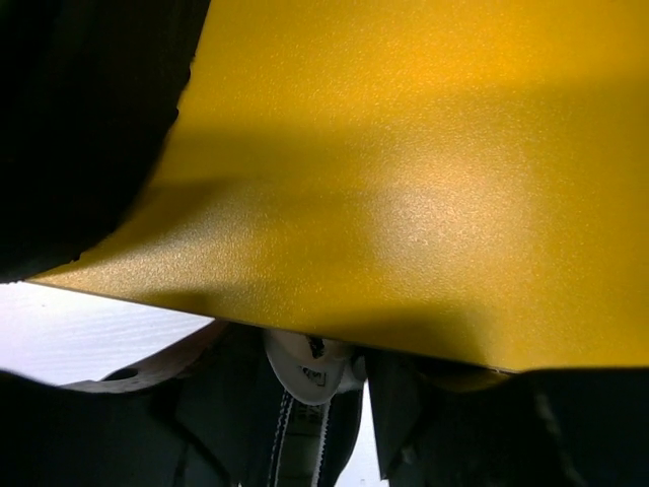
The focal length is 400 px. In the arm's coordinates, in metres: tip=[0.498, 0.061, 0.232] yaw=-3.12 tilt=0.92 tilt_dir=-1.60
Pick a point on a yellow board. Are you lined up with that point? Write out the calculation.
Yellow board: pixel (413, 177)
Where the gripper would land if it went straight down: (312, 298)
Gap right in the image ≈ 0.017 m
Gap up in the image ≈ 0.028 m
Image right, in the arm's axes = (cos(yaw), sin(yaw)) = (cos(-3.12), sin(-3.12)) = (-1.000, -0.022)
Image up, in the arm's axes = (-sin(yaw), cos(yaw)) = (0.022, -1.000)
Move = gap right × image right + gap up × image up = 0.017 × (-1.000, -0.022) + 0.028 × (0.022, -1.000) = (-0.016, -0.028) m
Target = tip + move = (0.498, 0.061) + (-0.016, -0.028) = (0.482, 0.033) m
Length of the move = √((-0.016)² + (-0.028)²) = 0.032 m
Lined up (within 0.02 m)? 0.032 ≥ 0.02, so no
